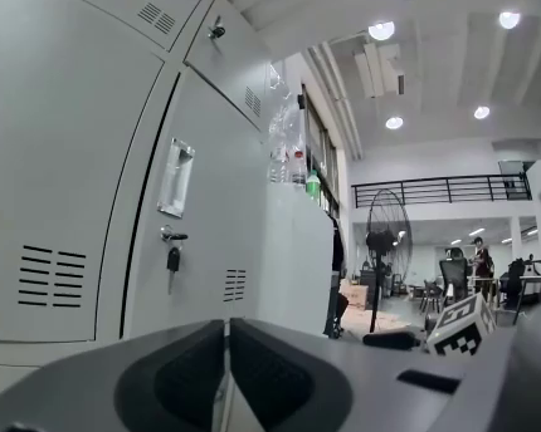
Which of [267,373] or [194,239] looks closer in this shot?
[267,373]

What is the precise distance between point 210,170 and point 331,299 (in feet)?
5.00

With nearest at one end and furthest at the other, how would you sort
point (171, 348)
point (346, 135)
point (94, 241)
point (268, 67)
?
point (171, 348), point (94, 241), point (268, 67), point (346, 135)

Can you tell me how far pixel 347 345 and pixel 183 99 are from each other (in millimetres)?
344

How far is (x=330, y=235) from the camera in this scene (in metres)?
0.84

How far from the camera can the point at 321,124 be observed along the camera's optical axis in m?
4.78

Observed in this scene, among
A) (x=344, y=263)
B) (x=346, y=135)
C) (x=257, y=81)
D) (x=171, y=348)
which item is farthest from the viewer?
(x=346, y=135)

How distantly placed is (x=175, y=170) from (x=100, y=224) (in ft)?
0.39

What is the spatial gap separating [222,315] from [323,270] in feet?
1.74

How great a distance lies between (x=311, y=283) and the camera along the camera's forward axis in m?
0.59

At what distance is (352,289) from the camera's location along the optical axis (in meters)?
3.85

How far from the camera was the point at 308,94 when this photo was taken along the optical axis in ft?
13.09

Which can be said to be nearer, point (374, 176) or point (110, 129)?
point (110, 129)

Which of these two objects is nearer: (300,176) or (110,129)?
(110,129)

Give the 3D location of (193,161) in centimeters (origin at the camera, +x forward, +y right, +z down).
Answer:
(26.0, -11.2, -8.4)

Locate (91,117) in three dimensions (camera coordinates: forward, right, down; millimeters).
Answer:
(143, -195, -121)

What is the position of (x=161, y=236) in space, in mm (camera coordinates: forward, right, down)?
(204, -131, 25)

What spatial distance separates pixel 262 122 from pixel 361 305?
4.29 metres

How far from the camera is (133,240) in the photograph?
18.9cm

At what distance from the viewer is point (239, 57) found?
0.42 metres

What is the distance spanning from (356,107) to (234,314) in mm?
5658

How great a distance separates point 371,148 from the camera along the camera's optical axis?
5.61 meters

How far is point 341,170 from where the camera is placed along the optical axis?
5.23 m
